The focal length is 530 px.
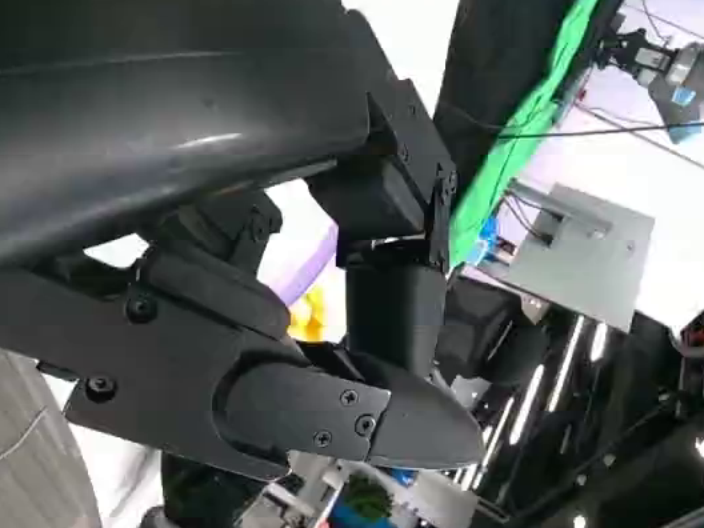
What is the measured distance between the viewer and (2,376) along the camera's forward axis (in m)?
1.255

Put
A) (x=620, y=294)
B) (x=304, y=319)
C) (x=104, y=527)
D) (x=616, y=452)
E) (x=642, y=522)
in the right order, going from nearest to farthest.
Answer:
1. (x=104, y=527)
2. (x=304, y=319)
3. (x=620, y=294)
4. (x=642, y=522)
5. (x=616, y=452)

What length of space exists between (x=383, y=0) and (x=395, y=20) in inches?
1.71

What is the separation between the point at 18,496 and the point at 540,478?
483.0 centimetres

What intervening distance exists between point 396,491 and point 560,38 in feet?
17.309

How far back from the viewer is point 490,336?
2181mm

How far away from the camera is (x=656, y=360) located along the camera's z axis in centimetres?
437.2

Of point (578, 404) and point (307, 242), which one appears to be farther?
point (578, 404)

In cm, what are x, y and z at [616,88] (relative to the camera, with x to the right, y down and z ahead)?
(95.2, -63.4, 185.7)

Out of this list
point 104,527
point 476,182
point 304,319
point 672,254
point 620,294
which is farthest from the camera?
point 672,254

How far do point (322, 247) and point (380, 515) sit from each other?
5.344m

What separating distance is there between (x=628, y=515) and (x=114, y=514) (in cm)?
403.6

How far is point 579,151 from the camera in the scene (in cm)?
207.7

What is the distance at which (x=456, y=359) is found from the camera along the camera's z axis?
2300 mm

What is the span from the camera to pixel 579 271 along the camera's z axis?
56.19 inches

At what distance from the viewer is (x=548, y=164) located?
85.59 inches

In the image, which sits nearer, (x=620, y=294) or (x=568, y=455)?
(x=620, y=294)

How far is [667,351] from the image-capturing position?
437.3 cm

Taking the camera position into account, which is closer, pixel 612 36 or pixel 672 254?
pixel 612 36

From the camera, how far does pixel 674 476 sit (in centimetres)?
325.6

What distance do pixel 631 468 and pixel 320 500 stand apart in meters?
2.450

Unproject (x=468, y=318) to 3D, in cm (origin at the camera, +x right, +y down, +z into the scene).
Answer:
(49.5, 23.1, 220.5)

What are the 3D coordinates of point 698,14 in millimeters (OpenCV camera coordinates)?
(1075, -782, 1595)
